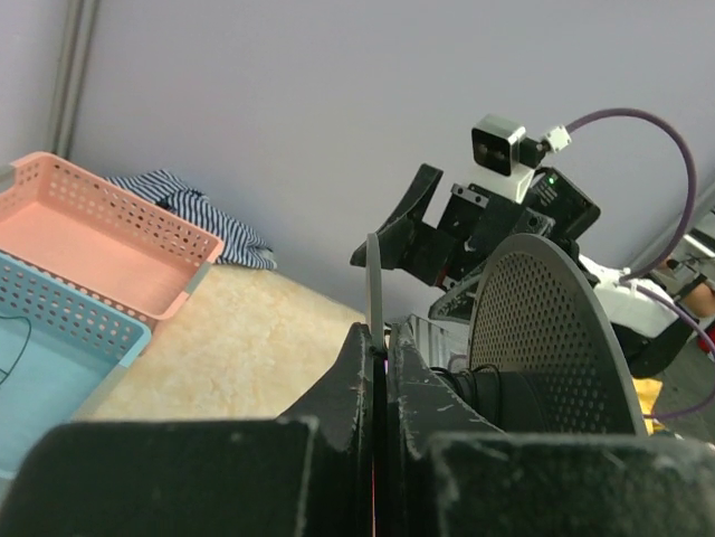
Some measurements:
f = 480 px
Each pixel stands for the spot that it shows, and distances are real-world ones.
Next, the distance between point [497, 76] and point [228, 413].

Approximately 63.9 cm.

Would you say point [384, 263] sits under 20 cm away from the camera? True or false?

False.

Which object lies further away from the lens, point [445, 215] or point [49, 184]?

Point [49, 184].

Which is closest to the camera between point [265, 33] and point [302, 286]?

Point [265, 33].

